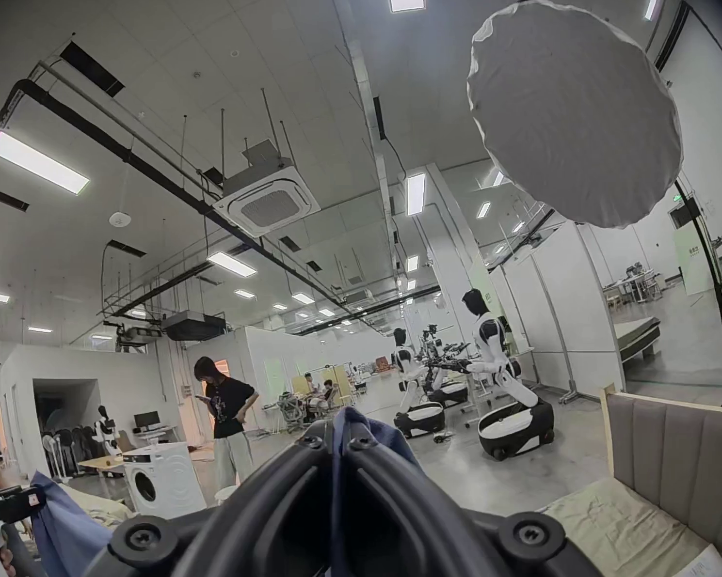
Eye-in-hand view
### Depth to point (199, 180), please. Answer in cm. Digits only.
457.3

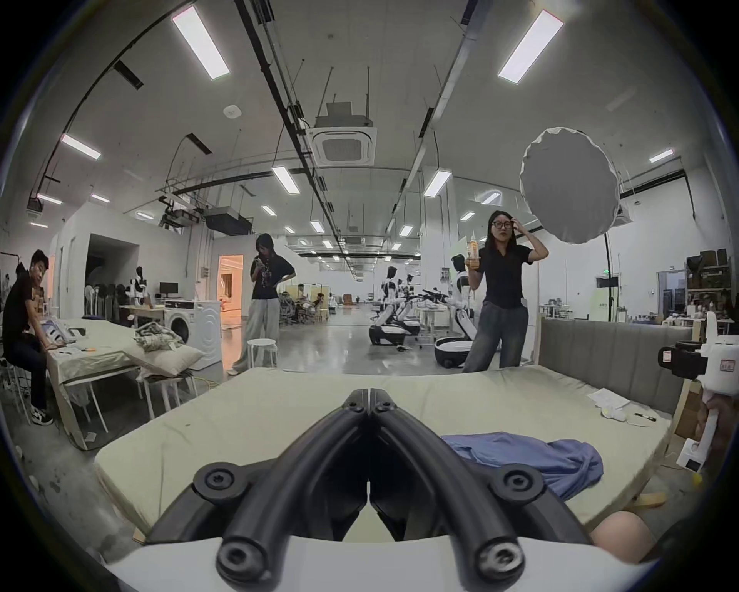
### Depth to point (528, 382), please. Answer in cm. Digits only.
95.1

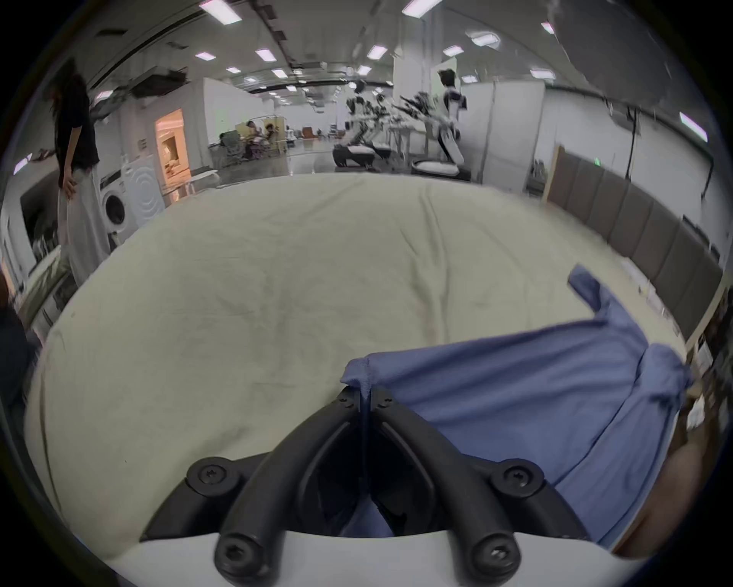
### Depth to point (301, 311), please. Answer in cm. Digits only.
21.4

